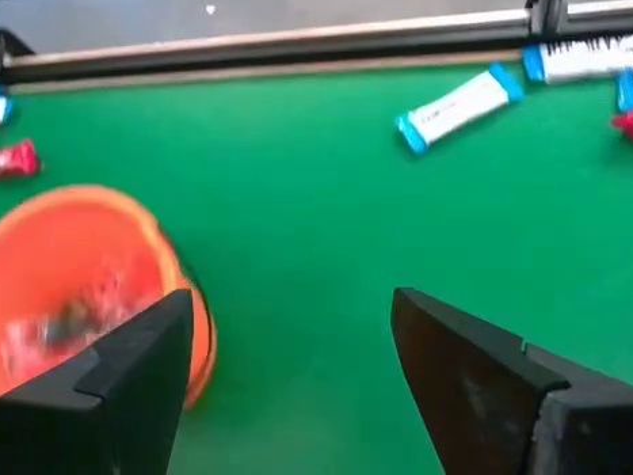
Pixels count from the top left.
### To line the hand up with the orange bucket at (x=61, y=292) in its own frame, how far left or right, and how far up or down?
Left by 16.1 centimeters / down by 10.3 centimeters

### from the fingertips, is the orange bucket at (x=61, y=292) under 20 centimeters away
No

